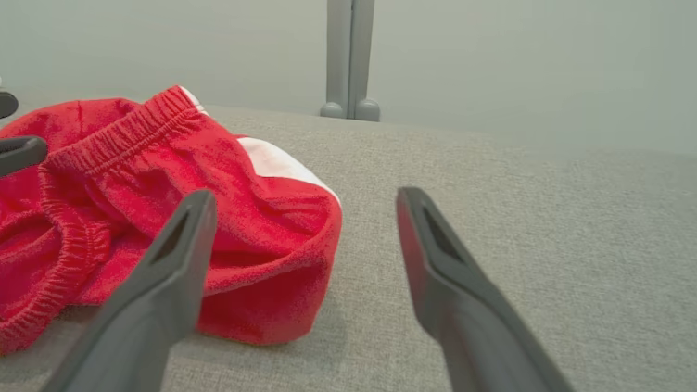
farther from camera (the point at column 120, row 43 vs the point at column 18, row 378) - the point at column 120, row 43
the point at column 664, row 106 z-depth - 69.8 centimeters
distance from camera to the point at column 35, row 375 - 19.0 centimeters
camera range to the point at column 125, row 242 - 21.0 centimeters
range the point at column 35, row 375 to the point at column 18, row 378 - 0.8 centimeters
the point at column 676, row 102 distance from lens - 69.3 centimeters
